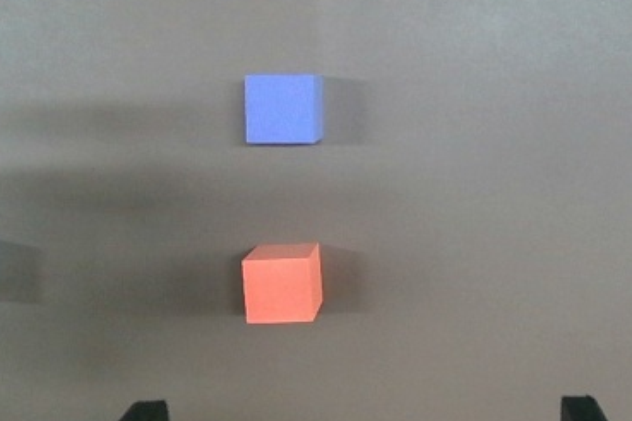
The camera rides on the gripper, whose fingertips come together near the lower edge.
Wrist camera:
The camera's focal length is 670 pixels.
Is the purple block positioned less than 200 millimeters from the arm's fingertips? (Y/N)
N
